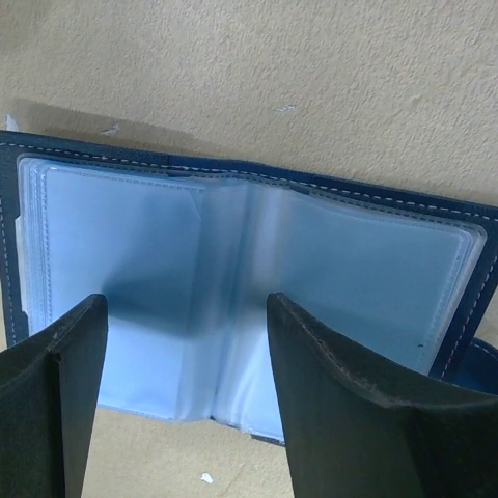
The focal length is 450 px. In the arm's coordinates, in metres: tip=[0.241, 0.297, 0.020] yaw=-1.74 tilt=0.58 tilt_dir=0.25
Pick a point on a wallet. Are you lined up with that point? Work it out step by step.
Wallet: pixel (181, 233)
Spot straight below the gripper: (186, 302)
Offset right in the image ≈ -0.001 m
Offset up in the image ≈ 0.024 m
Image right, in the arm's axes = (cos(yaw), sin(yaw)) = (cos(-1.74), sin(-1.74)) = (-0.168, -0.986)
Image up, in the arm's axes = (-sin(yaw), cos(yaw)) = (0.986, -0.168)
Move = offset right * image right + offset up * image up = -0.001 * (-0.168, -0.986) + 0.024 * (0.986, -0.168) = (0.024, -0.003) m
Target = tip + move = (0.241, 0.297) + (0.024, -0.003) = (0.265, 0.294) m
Distance to move = sqrt(0.024^2 + (-0.003)^2) = 0.024 m
Lined up (within 0.02 m)? 0.024 >= 0.02, so no
